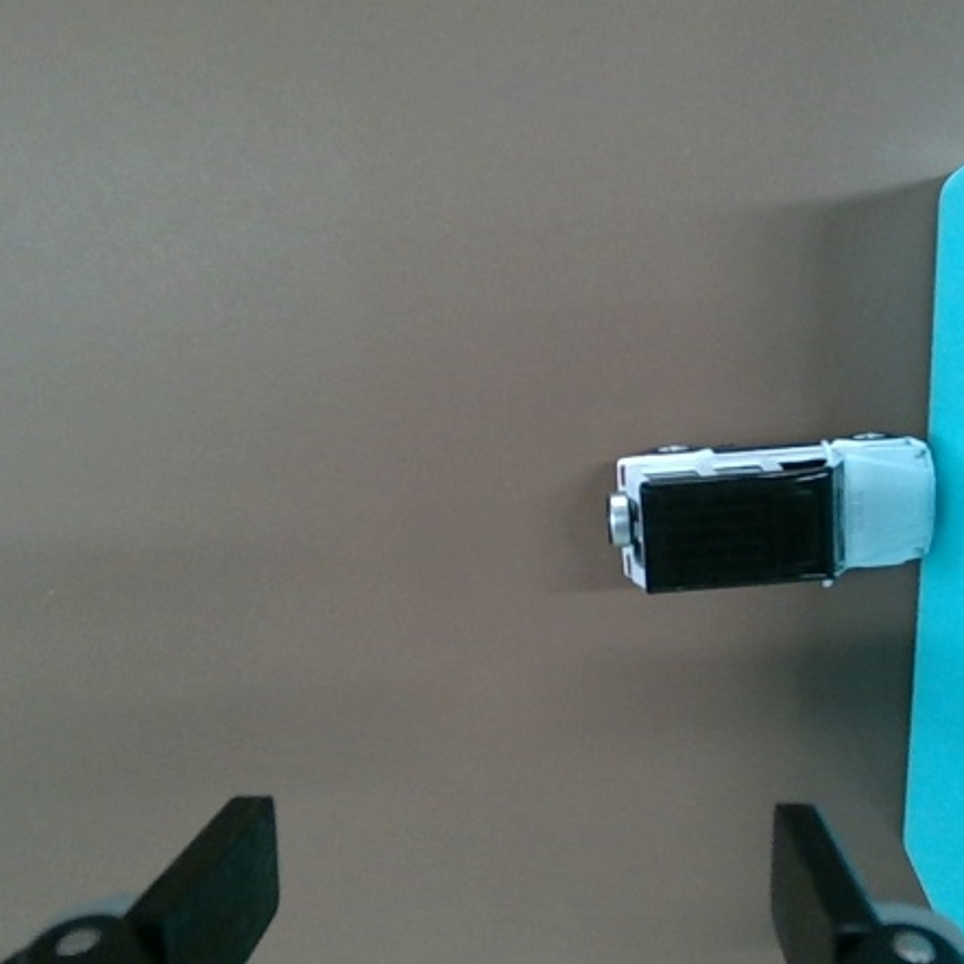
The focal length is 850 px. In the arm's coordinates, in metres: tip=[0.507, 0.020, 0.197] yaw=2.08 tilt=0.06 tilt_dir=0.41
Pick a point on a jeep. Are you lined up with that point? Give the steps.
Jeep: at (768, 515)
Spot straight below the gripper: (560, 570)
Gap right in the image ≈ 0.079 m
Gap up in the image ≈ 0.030 m
Image right, in the arm's axes = (cos(yaw), sin(yaw)) = (cos(2.08), sin(2.08)) = (-0.487, 0.873)
Image up, in the arm's axes = (-sin(yaw), cos(yaw)) = (-0.873, -0.487)
Move = gap right × image right + gap up × image up = 0.079 × (-0.487, 0.873) + 0.030 × (-0.873, -0.487) = (-0.065, 0.054) m
New position = tip + move = (0.507, 0.020) + (-0.065, 0.054) = (0.442, 0.074) m
Distance to move = √((-0.065)² + 0.054²) = 0.085 m
Lined up (within 0.02 m)? 0.085 ≥ 0.02, so no
